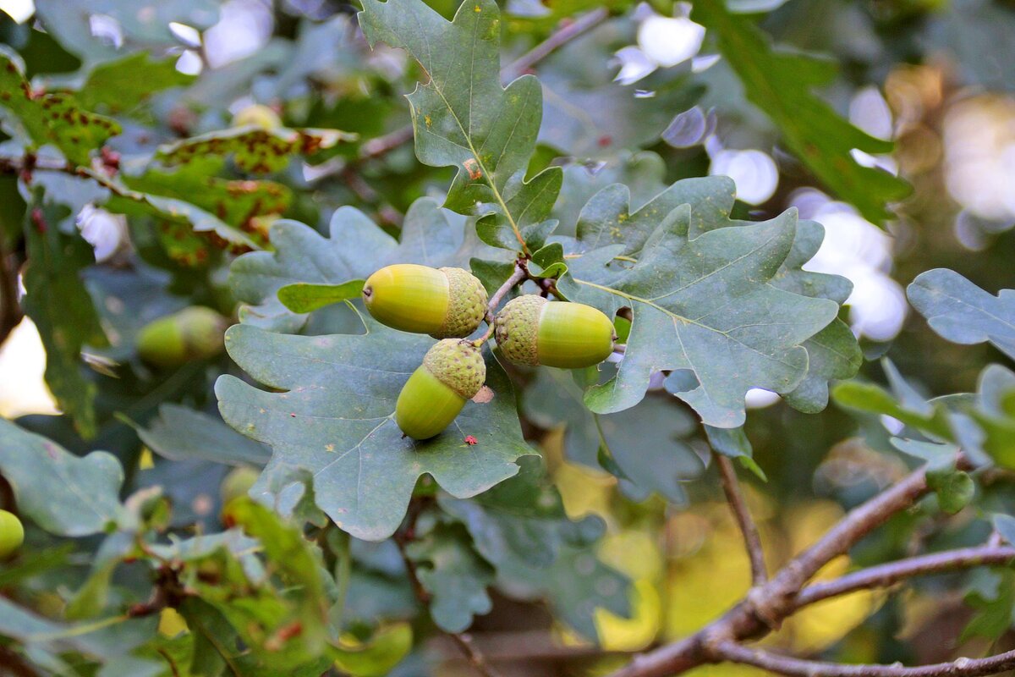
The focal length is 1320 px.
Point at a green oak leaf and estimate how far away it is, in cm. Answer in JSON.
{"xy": [361, 421], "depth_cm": 29.7}
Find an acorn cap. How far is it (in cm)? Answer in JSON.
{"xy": [462, 304], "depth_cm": 29.1}
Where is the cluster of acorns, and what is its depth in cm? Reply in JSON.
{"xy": [463, 357], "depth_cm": 28.5}
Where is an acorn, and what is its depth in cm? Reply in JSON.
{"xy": [426, 299], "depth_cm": 28.7}
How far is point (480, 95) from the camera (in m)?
0.31
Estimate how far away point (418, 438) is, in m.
0.29
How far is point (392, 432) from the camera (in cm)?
29.7
